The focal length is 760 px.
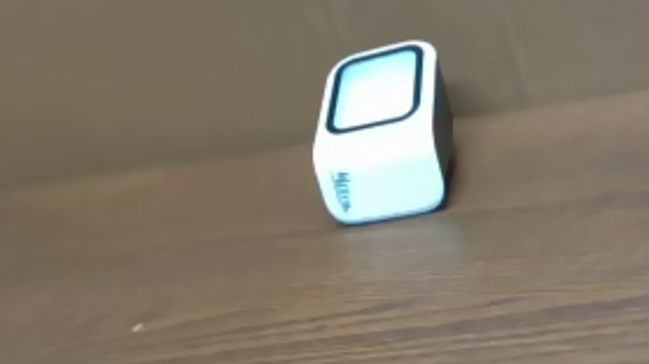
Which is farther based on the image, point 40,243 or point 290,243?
point 40,243

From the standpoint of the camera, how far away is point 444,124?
0.563 meters

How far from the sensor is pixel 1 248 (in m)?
0.770

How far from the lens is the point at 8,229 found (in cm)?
81.3

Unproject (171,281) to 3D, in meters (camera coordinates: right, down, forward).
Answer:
(-0.115, 0.075, 0.575)

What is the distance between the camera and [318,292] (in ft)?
1.609

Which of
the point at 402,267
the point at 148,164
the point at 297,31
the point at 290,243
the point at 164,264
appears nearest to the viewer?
the point at 402,267

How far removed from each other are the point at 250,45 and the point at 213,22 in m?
0.043

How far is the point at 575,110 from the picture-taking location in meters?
0.595

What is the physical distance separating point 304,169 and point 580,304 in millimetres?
331

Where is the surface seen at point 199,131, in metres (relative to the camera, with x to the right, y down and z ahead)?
(-0.131, -0.053, 0.800)

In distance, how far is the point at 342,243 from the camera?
0.537m

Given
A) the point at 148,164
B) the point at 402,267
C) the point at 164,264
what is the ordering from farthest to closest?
the point at 148,164 → the point at 164,264 → the point at 402,267

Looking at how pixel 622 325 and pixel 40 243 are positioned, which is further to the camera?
pixel 40 243

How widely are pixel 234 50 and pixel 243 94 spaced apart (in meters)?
0.046

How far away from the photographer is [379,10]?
0.646 meters

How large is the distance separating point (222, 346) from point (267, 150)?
1.019 ft

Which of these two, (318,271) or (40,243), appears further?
(40,243)

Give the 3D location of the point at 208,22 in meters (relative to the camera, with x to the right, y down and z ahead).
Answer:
(-0.110, -0.153, 0.726)

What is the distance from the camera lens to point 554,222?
0.466 m

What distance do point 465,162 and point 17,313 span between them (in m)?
0.381

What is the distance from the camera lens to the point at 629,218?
1.454 feet

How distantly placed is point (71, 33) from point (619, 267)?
62.1cm
